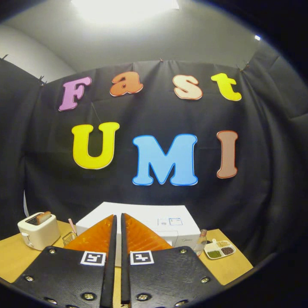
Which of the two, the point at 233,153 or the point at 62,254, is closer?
the point at 62,254

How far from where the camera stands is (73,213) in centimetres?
67.6

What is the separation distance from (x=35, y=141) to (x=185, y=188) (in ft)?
3.293

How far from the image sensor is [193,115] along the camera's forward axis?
729 millimetres

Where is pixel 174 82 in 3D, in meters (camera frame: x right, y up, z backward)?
(0.160, 0.508, -0.769)

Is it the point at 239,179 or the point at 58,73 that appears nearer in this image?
the point at 239,179

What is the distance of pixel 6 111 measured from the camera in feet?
1.572

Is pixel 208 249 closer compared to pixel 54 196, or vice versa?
pixel 208 249

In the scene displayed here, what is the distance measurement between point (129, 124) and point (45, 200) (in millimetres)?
779

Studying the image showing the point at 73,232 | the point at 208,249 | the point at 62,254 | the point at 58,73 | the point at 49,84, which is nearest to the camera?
the point at 62,254

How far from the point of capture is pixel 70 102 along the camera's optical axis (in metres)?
0.766

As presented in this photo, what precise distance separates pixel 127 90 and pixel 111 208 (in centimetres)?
75.7

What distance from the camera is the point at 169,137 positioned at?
28.18 inches

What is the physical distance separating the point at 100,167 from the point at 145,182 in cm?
26.0

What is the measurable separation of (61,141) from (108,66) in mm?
729

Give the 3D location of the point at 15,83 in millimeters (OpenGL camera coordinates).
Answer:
(-947, 643, -502)

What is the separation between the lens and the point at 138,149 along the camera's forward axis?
71.5cm

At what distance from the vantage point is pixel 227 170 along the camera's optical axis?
698 millimetres

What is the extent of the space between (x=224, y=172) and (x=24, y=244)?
43.44 inches

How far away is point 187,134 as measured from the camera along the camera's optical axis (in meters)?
0.713

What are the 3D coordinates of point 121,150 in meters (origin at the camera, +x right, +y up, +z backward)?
(-0.170, 0.025, -0.718)

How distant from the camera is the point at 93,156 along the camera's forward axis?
2.341 ft

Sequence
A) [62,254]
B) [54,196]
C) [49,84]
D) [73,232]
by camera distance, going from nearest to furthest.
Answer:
1. [62,254]
2. [73,232]
3. [54,196]
4. [49,84]
